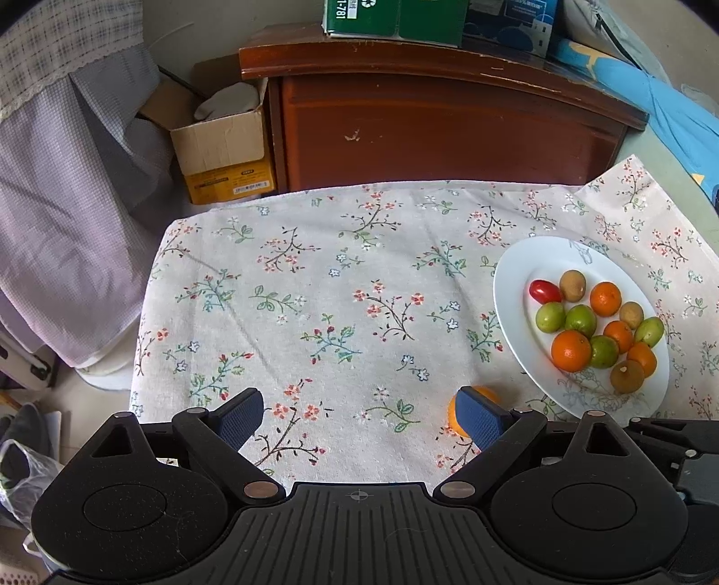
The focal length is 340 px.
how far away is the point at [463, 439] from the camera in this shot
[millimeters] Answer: Somewhere near 198 mm.
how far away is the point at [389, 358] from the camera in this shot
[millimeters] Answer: Somewhere near 232 mm.
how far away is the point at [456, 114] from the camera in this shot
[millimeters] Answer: Somewhere near 279 mm.
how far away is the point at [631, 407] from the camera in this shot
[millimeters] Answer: Somewhere near 195 mm.
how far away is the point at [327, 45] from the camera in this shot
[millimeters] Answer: Somewhere near 199 mm.
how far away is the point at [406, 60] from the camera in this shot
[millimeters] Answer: Somewhere near 217 mm.
